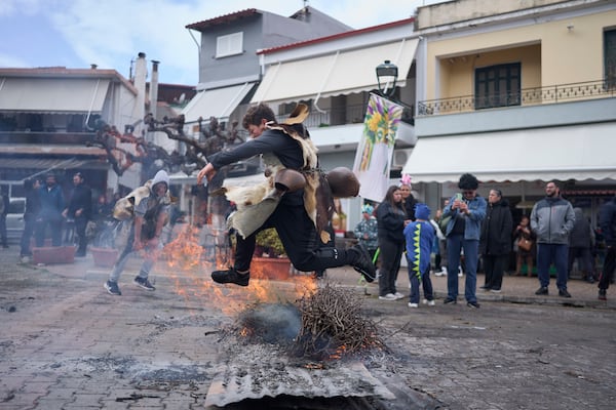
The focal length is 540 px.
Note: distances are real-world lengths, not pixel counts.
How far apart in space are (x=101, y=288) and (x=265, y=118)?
5.51m

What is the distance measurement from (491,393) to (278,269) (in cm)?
723

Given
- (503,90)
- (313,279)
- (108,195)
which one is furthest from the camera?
(108,195)

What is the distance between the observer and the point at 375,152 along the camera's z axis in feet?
38.6

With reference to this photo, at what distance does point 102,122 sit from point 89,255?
164 inches

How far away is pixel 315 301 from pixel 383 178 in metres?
7.22

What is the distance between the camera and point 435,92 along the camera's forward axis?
18.3 meters

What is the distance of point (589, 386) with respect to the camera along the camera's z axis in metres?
4.08

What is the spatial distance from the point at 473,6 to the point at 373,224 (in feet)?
34.2

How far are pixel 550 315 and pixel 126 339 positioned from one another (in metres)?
6.36

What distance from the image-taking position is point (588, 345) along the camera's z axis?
5703 millimetres

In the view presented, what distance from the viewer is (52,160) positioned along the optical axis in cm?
2448

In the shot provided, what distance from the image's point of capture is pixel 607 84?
50.5 ft

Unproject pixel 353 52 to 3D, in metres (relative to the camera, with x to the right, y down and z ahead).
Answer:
(1.70, -5.68, 19.98)

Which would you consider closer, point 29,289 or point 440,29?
point 29,289

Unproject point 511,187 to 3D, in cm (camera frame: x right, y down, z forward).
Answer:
(606, -53, 1597)

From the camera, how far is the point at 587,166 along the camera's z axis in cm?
1331

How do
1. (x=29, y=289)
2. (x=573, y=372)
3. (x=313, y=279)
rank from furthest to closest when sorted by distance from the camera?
(x=29, y=289)
(x=313, y=279)
(x=573, y=372)

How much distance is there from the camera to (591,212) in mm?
14477

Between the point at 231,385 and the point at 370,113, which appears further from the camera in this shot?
the point at 370,113

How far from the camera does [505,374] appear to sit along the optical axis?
437 centimetres

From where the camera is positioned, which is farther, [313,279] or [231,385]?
[313,279]

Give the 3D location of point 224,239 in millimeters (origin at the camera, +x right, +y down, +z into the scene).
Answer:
(-1875, 771, 12031)
